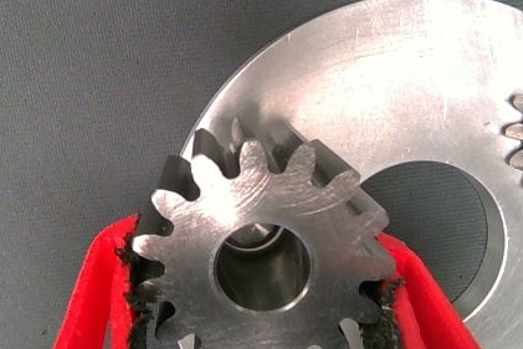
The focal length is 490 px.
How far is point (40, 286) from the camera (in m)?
0.126
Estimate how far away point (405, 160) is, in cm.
12.1
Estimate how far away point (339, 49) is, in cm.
11.5
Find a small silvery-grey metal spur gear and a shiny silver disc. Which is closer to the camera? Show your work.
Small silvery-grey metal spur gear: at (267, 253), depth ≈ 8.9 cm
Shiny silver disc: at (398, 78), depth ≈ 11.7 cm
Depths: 8.9 < 11.7
Answer: small silvery-grey metal spur gear
